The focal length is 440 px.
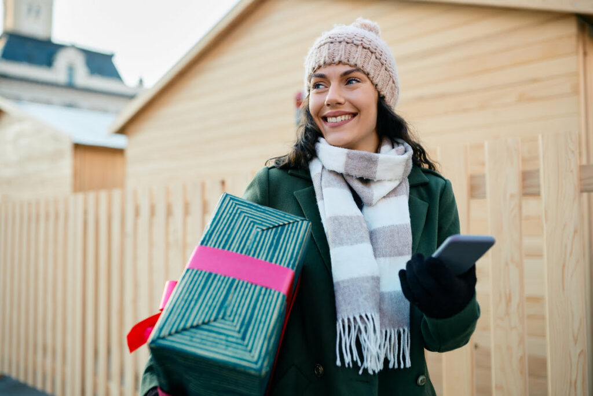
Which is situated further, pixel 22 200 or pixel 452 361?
pixel 22 200

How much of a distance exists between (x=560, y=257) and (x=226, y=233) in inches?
62.1

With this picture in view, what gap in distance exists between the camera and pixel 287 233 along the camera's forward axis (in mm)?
1137

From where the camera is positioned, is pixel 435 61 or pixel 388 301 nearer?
pixel 388 301

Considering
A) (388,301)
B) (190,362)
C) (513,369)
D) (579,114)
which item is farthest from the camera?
(579,114)

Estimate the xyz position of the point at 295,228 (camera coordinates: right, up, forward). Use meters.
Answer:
(0.00, -0.08, 1.15)

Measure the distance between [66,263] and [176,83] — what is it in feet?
13.0

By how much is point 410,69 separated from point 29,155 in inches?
429

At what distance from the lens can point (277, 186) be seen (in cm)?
155

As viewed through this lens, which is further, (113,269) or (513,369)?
(113,269)

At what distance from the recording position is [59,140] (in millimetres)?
10695

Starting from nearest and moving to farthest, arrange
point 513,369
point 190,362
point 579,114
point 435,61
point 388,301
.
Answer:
point 190,362 < point 388,301 < point 513,369 < point 579,114 < point 435,61

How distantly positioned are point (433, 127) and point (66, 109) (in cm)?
1316

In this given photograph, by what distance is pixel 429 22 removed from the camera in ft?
14.8

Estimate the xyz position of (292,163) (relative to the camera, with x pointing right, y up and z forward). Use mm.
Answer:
(-14, 129, 1630)

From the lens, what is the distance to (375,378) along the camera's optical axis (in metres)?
1.35

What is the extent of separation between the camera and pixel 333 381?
136 centimetres

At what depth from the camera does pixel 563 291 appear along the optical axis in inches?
75.0

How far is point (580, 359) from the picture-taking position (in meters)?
1.86

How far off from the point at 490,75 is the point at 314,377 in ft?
11.8

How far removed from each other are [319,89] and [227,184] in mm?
1477

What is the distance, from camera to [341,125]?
1621 millimetres

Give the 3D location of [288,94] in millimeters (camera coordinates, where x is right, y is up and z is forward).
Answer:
(-102, 1348, 5746)
